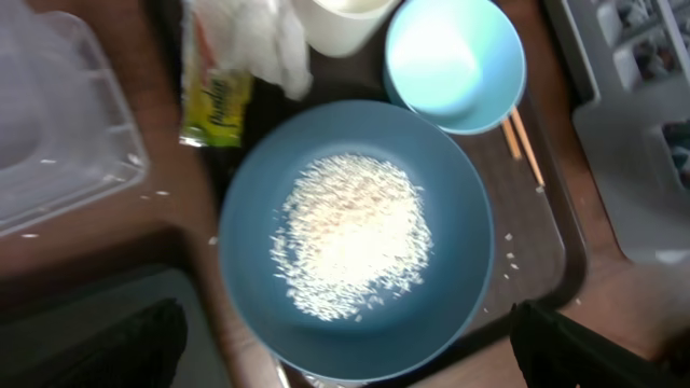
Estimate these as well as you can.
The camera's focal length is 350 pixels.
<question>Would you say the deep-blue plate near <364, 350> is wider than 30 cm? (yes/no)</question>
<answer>No</answer>
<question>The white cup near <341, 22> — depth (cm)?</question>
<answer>Around 23.4 cm</answer>
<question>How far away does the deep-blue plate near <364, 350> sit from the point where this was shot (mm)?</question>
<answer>Around 275 mm</answer>
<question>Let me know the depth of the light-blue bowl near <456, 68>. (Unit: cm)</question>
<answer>Around 32.6 cm</answer>
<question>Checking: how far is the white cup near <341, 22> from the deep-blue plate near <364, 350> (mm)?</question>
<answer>Around 243 mm</answer>
